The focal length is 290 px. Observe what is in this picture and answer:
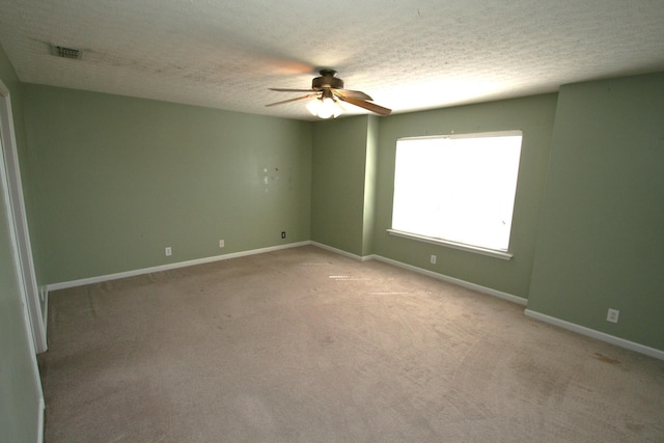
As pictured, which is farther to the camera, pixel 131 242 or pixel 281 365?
pixel 131 242

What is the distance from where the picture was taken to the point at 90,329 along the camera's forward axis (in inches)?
105

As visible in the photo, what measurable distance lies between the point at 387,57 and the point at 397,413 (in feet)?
7.99

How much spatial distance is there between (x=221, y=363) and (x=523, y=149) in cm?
364

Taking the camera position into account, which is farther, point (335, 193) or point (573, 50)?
point (335, 193)

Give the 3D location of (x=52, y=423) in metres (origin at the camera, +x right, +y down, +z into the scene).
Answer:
(-1.60, 1.15, 1.68)

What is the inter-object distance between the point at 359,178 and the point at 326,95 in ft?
7.91

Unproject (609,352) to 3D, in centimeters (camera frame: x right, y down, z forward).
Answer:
(239, 113, 254)

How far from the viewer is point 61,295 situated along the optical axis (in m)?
3.31

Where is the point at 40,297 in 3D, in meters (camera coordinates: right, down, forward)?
(-2.60, 0.68, 2.62)

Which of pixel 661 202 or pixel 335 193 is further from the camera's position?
pixel 335 193

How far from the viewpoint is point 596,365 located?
235 cm

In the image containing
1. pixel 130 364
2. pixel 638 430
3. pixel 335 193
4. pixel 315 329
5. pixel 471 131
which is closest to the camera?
pixel 638 430

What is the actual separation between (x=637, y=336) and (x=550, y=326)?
2.00 ft

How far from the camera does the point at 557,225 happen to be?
2881 millimetres

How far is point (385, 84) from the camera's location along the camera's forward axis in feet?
9.35

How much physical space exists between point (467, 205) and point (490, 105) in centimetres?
121

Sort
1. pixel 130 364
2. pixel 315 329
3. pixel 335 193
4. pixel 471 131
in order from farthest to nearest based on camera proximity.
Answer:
pixel 335 193 → pixel 471 131 → pixel 315 329 → pixel 130 364

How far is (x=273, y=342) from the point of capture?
2.54 meters

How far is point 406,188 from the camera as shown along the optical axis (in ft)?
14.6

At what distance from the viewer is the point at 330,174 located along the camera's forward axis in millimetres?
5207

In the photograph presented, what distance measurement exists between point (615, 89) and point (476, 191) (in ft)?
4.91

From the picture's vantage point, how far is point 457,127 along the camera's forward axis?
3762 millimetres
